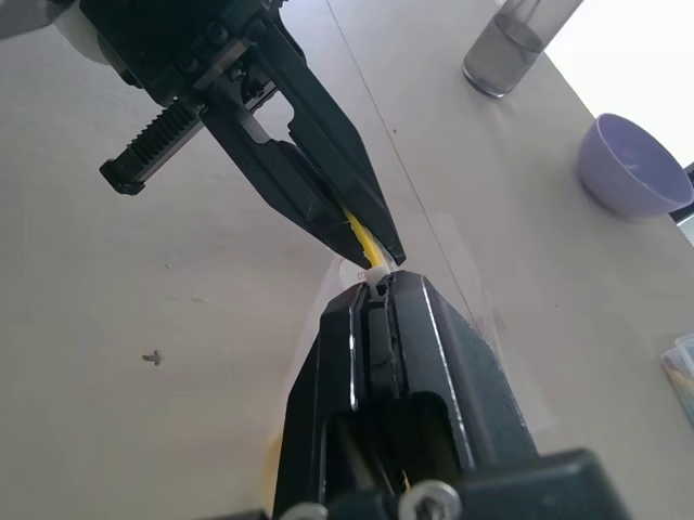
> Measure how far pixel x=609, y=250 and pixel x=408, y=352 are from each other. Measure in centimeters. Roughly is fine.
approximately 50 centimeters
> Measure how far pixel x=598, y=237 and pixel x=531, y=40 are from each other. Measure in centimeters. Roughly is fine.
approximately 23 centimeters
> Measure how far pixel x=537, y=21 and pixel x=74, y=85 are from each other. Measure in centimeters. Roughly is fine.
approximately 45 centimeters
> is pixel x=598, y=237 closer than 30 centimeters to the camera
no
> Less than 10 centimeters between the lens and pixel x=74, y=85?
no
